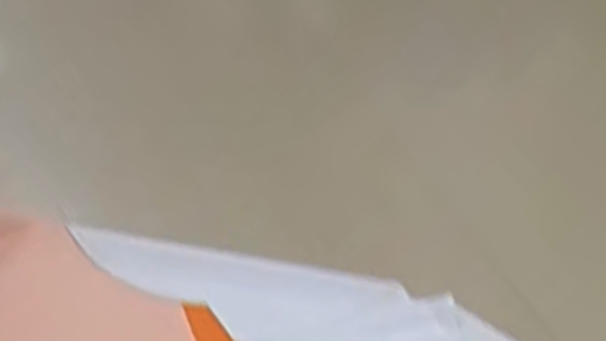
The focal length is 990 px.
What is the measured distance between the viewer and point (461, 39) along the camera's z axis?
7.097 ft

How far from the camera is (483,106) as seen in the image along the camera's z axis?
2.166m

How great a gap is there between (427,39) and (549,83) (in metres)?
0.274

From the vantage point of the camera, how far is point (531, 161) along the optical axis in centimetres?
218.1

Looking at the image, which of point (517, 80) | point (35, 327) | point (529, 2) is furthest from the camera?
point (517, 80)

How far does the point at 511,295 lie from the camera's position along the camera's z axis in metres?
2.261

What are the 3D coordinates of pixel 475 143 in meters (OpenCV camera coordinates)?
(0.389, -0.061, 2.246)

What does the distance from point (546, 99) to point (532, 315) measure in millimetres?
494

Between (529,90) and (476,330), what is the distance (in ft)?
4.998

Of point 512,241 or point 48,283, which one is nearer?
point 48,283

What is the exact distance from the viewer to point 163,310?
643mm

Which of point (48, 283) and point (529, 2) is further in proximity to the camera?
point (529, 2)

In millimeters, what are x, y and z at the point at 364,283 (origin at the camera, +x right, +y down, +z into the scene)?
(41, 76, 666)

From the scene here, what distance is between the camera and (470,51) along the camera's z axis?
2148mm

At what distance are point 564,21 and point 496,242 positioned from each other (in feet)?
1.801

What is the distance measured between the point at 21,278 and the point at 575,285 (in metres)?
1.688

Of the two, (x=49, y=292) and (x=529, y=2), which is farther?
(x=529, y=2)

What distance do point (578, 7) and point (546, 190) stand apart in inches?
17.10

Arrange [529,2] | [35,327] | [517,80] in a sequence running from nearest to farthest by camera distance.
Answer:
[35,327] < [529,2] < [517,80]

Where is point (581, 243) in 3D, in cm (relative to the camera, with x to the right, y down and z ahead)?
(59.0, 15.6, 210.7)

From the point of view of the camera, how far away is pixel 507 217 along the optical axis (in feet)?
7.449

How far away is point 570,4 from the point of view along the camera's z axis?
194.0 cm

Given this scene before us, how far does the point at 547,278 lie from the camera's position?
2183mm
